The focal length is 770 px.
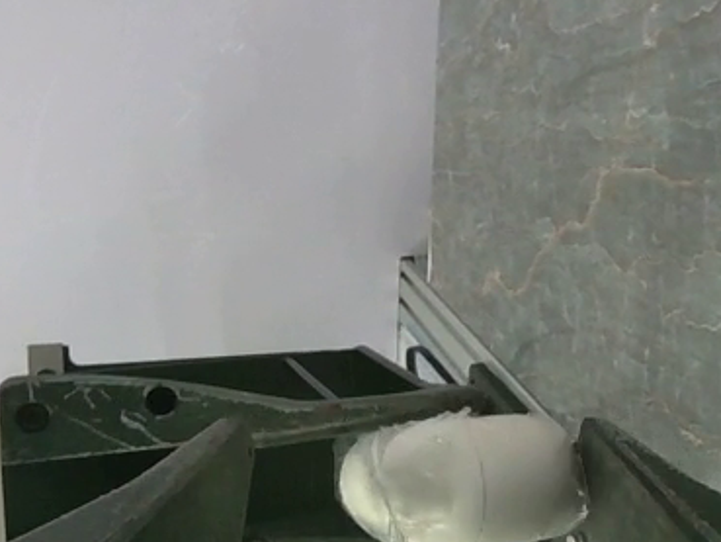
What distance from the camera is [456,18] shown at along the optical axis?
0.61 metres

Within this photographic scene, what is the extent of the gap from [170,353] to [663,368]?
1.714 feet

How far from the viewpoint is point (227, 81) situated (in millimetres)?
700

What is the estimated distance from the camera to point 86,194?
2.302ft

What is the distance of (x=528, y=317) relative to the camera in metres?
0.53

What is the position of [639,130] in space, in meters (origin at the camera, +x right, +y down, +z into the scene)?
(0.144, -0.072, 0.387)

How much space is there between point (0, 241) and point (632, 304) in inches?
21.54

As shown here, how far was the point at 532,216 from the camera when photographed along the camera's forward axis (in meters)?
0.51

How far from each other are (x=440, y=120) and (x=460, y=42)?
73mm

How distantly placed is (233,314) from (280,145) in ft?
0.57

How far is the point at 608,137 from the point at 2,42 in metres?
0.49

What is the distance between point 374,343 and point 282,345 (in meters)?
0.10

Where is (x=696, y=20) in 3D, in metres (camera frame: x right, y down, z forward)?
(0.152, -0.113, 0.342)

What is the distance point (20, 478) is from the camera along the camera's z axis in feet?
0.66

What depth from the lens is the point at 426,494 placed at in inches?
5.37

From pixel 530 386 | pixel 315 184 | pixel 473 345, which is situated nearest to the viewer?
pixel 530 386

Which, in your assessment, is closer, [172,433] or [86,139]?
[172,433]

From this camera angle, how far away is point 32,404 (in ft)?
0.64

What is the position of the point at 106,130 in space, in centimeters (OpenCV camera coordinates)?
(-21.8, -12.0, 68.8)

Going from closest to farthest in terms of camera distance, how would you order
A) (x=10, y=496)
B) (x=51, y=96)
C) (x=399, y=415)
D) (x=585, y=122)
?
(x=399, y=415), (x=10, y=496), (x=585, y=122), (x=51, y=96)

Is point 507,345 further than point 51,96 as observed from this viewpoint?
No

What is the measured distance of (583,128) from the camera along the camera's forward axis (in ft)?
1.45

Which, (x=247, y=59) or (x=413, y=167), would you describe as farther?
(x=413, y=167)
